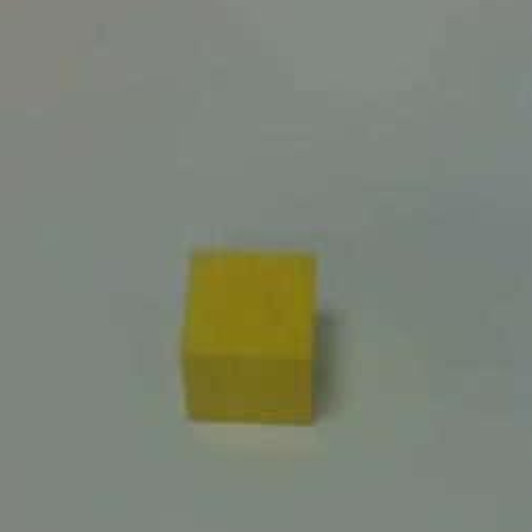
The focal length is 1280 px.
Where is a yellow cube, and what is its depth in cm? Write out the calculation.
Pixel: (249, 299)
Edge pixels: (248, 253), (248, 421)
Size in the image = 421 - 253 = 168 px
Real size ≈ 5.3 cm
Distance from the camera = focal length · real size / size in the image = 1280 · 5.3 / 168 = 40.4 cm
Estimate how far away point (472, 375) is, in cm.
42.0
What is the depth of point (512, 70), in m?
0.51
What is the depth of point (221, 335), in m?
0.38
